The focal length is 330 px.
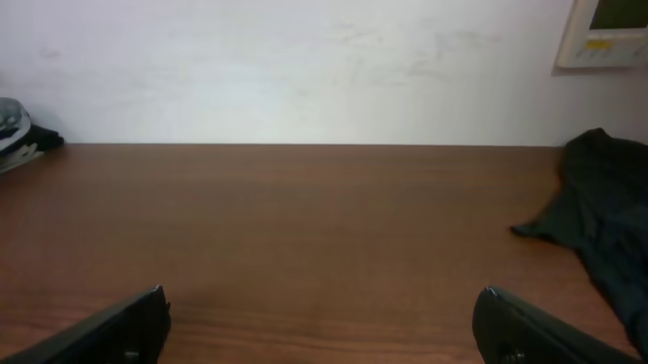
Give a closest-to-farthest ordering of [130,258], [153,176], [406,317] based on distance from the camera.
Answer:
[406,317], [130,258], [153,176]

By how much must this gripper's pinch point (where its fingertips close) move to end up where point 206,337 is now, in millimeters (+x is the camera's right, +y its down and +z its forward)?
(-97, 98, 182)

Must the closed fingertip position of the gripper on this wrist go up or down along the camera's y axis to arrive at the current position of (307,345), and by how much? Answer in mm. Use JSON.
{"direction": "down", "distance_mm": 100}

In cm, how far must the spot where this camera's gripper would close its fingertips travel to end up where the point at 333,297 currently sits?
22.8

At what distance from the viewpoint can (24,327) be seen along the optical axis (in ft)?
0.952

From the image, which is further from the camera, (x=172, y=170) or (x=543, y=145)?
(x=543, y=145)

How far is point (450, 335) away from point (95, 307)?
32.1 centimetres

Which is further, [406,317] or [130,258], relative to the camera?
[130,258]

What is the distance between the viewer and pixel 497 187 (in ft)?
1.556

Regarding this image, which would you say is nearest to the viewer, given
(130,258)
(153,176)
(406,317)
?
(406,317)

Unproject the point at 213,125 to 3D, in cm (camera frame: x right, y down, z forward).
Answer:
(-20.5, -10.5, 62.2)

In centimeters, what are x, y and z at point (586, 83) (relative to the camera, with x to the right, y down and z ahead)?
(43.8, -16.1, 53.6)

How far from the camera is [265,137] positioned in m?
0.626

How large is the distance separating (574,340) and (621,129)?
0.705 meters

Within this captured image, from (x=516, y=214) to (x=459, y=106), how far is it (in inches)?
9.13

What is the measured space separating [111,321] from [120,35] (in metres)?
0.632

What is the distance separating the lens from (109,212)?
1.454 ft

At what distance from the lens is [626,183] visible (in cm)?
43.8

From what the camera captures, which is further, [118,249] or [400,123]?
[400,123]

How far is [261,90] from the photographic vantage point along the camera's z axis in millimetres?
583

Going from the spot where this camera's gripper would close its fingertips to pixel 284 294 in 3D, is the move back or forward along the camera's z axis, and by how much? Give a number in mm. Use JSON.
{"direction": "forward", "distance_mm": 221}

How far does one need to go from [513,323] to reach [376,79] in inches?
20.76

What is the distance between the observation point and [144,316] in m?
0.082

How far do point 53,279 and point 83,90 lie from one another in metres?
0.415

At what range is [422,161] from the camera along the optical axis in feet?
1.810

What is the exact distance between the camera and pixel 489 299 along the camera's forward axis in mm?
87

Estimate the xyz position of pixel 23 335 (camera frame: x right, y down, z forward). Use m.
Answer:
(-0.258, 0.134, 0.283)
